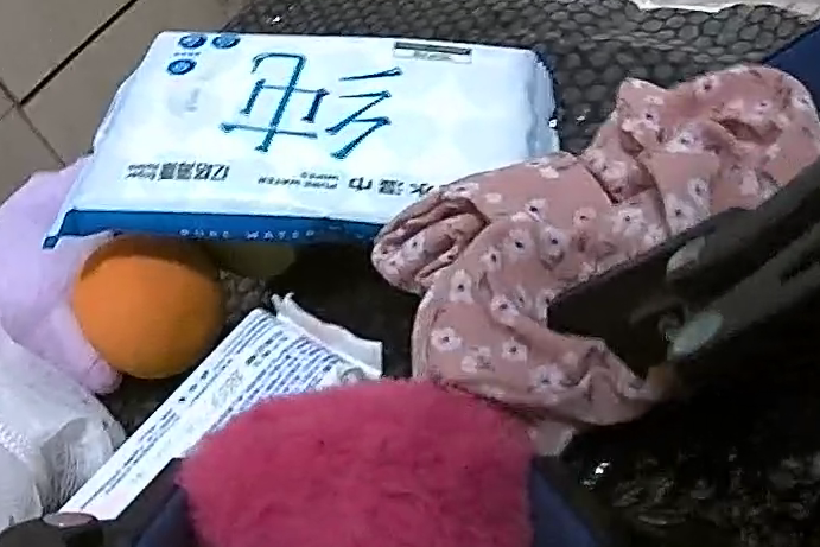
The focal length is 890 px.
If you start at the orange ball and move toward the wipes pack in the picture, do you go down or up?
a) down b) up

b) up

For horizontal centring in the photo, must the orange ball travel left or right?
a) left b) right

b) right

